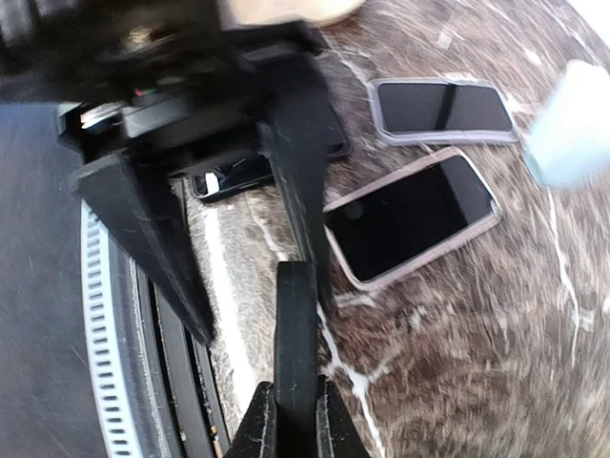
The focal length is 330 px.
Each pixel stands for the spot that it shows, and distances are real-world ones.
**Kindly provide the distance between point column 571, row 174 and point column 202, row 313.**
Approximately 29.9 cm.

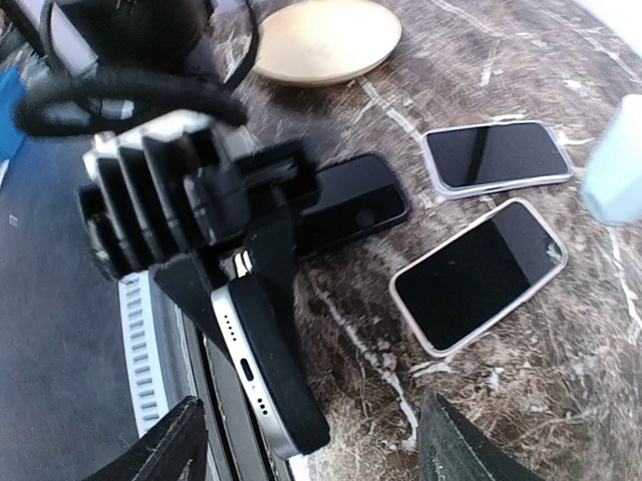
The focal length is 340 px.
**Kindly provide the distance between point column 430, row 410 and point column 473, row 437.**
Approximately 2.3 cm.

